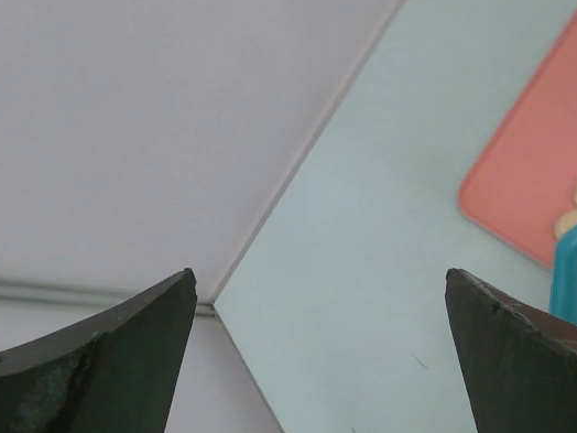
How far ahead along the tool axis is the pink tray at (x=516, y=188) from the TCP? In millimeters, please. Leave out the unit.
268
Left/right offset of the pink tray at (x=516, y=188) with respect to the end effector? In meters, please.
right by 0.231
